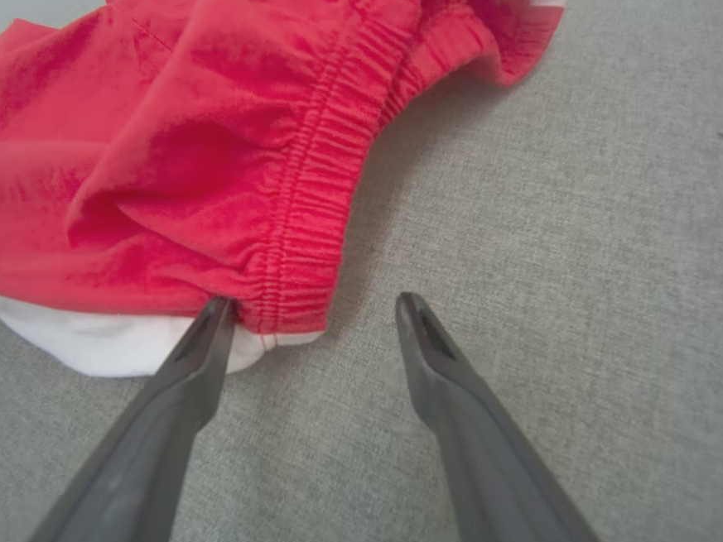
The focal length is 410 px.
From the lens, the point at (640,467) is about 3.8 in away.
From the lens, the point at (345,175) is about 4.0 in away.
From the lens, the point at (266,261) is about 3.8 in away.
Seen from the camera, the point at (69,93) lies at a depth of 7.1 in.
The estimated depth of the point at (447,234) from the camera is 5.1 in.
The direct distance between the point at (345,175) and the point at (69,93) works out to 6.7 in.
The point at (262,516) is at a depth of 4.0 in.
